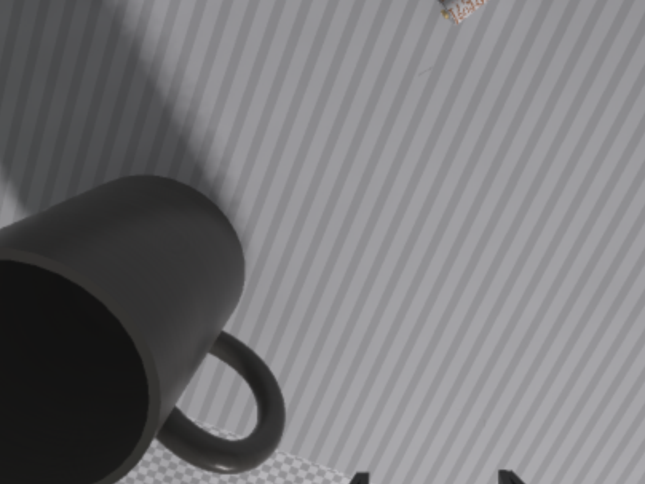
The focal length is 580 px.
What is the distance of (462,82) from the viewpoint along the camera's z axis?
0.21 meters

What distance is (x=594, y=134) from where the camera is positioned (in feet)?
0.68

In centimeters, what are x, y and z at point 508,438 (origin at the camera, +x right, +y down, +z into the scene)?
(8.2, 8.6, 25.0)

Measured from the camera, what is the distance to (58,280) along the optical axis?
0.782 ft

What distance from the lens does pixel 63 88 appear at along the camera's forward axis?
226mm

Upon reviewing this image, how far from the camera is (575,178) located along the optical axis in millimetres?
213

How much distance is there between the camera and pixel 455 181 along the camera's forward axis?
0.22 meters

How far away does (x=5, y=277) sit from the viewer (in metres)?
0.20

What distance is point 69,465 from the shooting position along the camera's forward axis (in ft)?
0.59

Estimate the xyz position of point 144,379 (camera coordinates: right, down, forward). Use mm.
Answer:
(-65, 51, 224)

